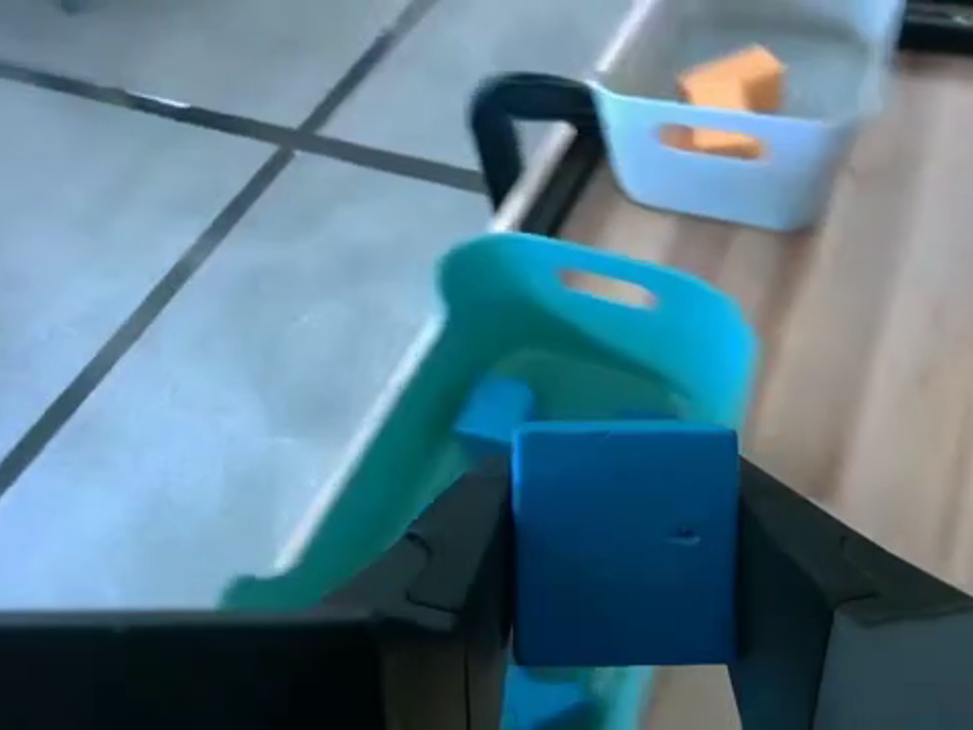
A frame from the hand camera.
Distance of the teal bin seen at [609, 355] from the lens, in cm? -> I'd say 32.4 cm.
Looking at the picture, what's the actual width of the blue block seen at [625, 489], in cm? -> I'd say 2.8 cm.
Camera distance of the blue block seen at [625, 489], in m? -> Looks like 0.085 m.
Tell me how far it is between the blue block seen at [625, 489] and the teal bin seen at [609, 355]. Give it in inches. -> My estimate is 9.5 in.
